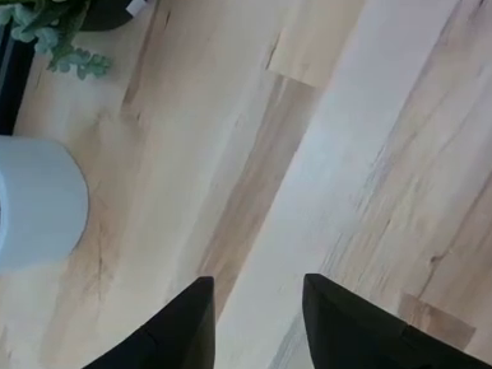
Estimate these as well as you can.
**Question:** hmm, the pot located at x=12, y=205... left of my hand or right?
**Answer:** left

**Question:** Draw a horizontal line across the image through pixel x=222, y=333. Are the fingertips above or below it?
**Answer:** above

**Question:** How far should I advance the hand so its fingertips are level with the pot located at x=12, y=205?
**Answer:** 15 cm

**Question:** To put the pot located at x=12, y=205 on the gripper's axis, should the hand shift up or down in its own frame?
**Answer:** down

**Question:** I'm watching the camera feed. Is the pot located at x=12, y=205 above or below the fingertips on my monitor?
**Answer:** above

